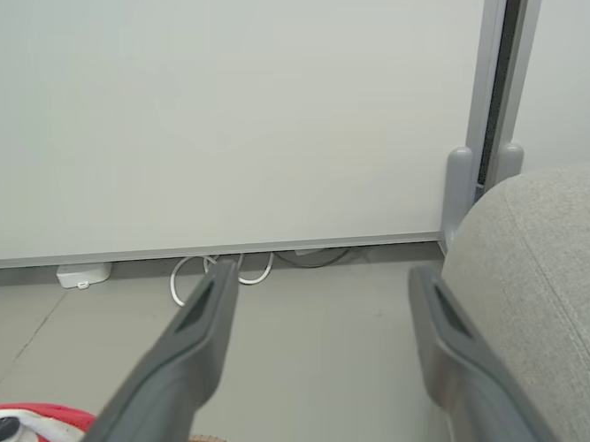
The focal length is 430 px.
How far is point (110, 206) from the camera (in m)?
0.742
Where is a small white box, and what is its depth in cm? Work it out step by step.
Pixel: (80, 277)
Endpoints: (58, 277), (110, 274)
Span in the image = sqrt((110 - 58)^2 + (277 - 274)^2) = 52 px
Physical span: about 9.7 cm
Distance from the camera = focal length * physical span / span in the image = 430 * 9.7 / 52 = 80.2 cm
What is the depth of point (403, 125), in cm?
66.5
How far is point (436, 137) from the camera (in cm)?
67.9
